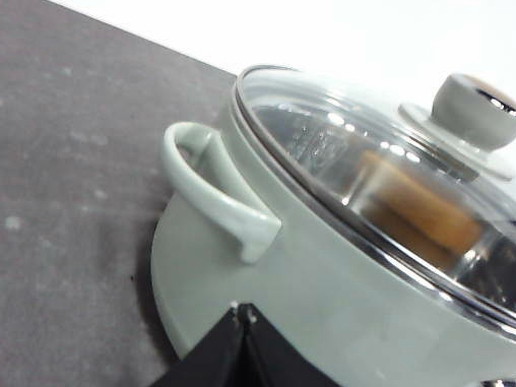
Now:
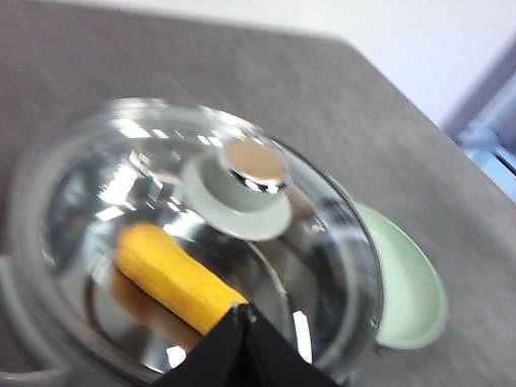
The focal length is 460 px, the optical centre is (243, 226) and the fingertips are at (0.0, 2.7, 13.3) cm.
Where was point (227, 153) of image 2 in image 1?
[464, 77]
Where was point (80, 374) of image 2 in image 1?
[294, 236]
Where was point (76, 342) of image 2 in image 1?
[305, 188]
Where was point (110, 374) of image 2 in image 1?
[345, 230]
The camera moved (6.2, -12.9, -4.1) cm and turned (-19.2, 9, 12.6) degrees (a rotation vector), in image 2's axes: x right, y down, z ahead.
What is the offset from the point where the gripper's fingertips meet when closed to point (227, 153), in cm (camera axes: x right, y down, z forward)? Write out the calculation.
In image 1: (464, 77)
Lens distortion: small
With the camera's turn undone = (464, 77) rotated by (19.2, -9, -12.6) degrees = (355, -152)
Disparity in y = -152 - 153 = -305 px
Pixels from centre = -152 - 226 = -378 px
Depth = (focal length × move down - pixels from centre × move ahead) / disparity = (460 × (-12.9) - (-378) × (-4.1)) / (-305) = (-5934 - 1549.8) / (-305) = -7483.8 / (-305) = 24.5 cm
Right of the camera = (x - centre x) × depth / focal length = (227 - 243) × 24.5 / 460 = -0.9 cm
Down from the camera = (y - centre y) × depth / focal length = (153 - 226) × 24.5 / 460 = -3.9 cm
From the fingertips = (right, down, depth) - fingertips = (-0.9, -3.9, 24.5) - (0.0, 2.7, 13.3) = (-0.9, -6.6, 11.2) cm
Between the fingers? no
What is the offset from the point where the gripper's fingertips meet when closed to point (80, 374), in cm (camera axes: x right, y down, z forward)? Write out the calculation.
In image 1: (294, 236)
Lens distortion: small
With the camera's turn undone = (294, 236) rotated by (19.2, -9, -12.6) degrees = (206, 74)
Disparity in y = 74 - 374 = -300 px
Pixels from centre = 74 - 226 = -152 px
Depth = (focal length × move down - pixels from centre × move ahead) / disparity = (460 × (-12.9) - (-152) × (-4.1)) / (-300) = (-5934 - 623.2) / (-300) = -6557.2 / (-300) = 21.9 cm
Right of the camera = (x - centre x) × depth / focal length = (80 - 243) × 21.9 / 460 = -7.8 cm
Down from the camera = (y - centre y) × depth / focal length = (374 - 226) × 21.9 / 460 = 7.0 cm
From the fingertips = (right, down, depth) - fingertips = (-7.8, 7.0, 21.9) - (0.0, 2.7, 13.3) = (-7.8, 4.3, 8.6) cm
Between the fingers? no
